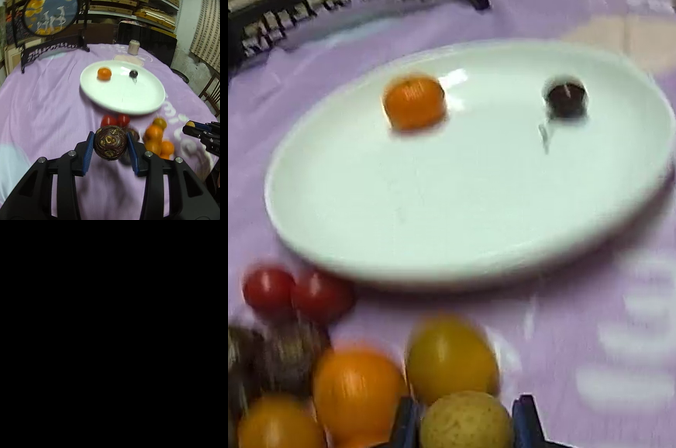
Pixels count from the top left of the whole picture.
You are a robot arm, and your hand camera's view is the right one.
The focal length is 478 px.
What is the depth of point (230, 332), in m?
0.22
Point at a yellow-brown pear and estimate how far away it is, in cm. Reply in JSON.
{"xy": [467, 444], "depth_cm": 10.3}
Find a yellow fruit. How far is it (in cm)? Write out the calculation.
Position in the image: (451, 359)
Endpoints: (405, 366), (493, 350)
Size in pixels = √((493 - 405)² + (366 - 350)²) = 89 px
Real size ≈ 3.4 cm
Distance = focal length · real size / size in pixels = 478 · 3.4 / 89 = 18.3 cm
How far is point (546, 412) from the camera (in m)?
0.18
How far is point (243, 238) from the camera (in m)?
0.30
